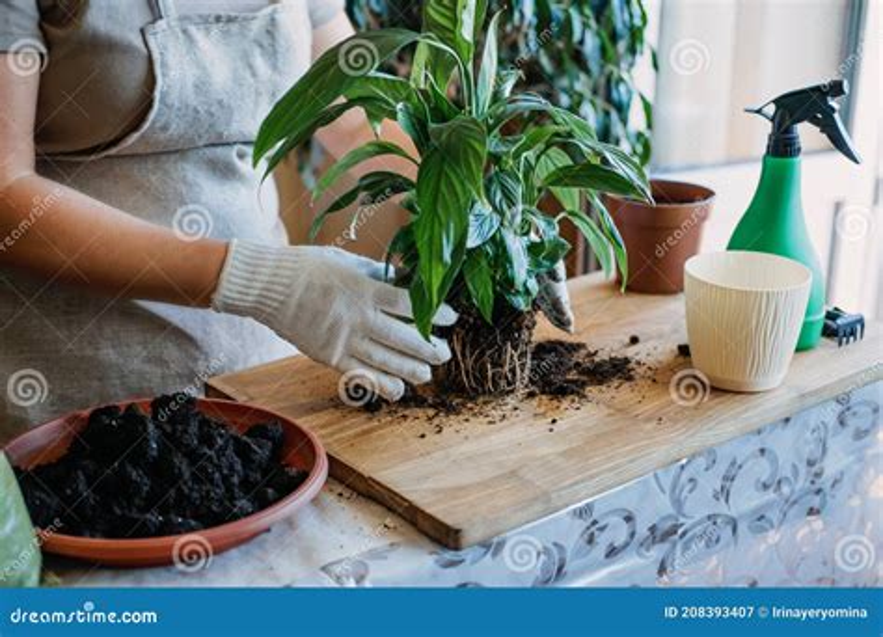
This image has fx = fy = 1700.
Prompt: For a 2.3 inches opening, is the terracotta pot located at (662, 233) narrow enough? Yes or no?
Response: no

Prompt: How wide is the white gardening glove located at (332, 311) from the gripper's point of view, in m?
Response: My estimate is 0.099 metres.

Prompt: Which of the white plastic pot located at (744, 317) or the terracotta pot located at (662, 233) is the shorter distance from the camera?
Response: The white plastic pot is the nearer one.

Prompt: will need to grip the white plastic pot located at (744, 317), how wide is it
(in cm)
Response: The white plastic pot located at (744, 317): about 12.4 centimetres.

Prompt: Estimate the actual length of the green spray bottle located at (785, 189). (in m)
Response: around 0.244 metres

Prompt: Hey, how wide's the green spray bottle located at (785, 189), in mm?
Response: Around 96 millimetres, I'd say.

